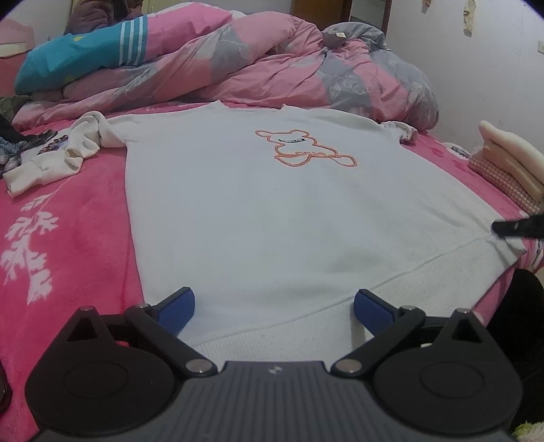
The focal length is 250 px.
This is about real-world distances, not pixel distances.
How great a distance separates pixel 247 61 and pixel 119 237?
67.1cm

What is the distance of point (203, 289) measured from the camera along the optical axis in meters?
0.148

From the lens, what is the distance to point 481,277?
0.186m

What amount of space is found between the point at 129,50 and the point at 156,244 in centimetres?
61.3

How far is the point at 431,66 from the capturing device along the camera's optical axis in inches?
49.66

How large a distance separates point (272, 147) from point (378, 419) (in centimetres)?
36.6

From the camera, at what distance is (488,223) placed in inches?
10.77

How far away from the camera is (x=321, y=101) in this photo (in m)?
0.621

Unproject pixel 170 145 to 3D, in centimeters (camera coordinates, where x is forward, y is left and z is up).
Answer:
(30.8, 13.9, 11.8)

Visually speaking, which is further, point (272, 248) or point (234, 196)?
point (234, 196)

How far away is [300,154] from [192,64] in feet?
1.450

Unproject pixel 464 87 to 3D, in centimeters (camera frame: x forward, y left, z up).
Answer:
(107.2, -122.4, 93.2)

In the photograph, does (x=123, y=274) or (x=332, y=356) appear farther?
(x=123, y=274)

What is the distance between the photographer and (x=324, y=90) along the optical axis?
61.8 cm

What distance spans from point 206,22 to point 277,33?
0.775 feet

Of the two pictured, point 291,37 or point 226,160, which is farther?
point 291,37

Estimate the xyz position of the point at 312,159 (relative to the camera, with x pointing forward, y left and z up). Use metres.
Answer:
(0.346, -0.055, 0.104)

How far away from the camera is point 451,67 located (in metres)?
1.114

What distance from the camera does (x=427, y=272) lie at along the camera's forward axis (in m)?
0.185

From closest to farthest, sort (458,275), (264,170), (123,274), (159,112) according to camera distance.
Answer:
1. (123,274)
2. (458,275)
3. (264,170)
4. (159,112)

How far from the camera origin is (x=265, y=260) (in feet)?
0.575

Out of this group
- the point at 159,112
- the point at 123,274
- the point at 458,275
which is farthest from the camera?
the point at 159,112

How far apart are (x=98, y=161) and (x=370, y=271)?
35.6 centimetres
